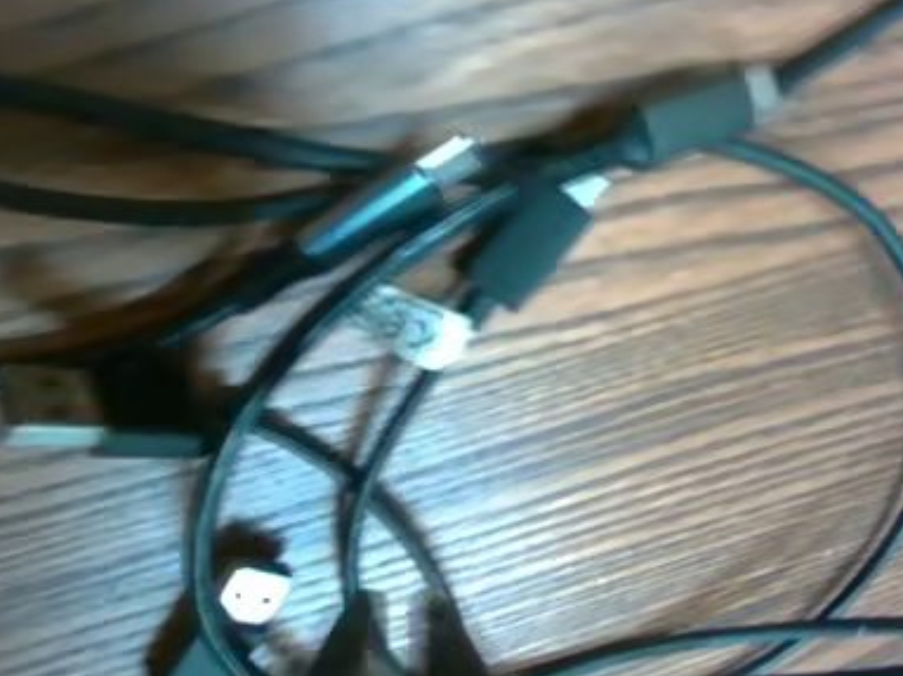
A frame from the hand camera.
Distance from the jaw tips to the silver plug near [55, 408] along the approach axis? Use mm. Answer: 22
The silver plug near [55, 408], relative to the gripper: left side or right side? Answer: left
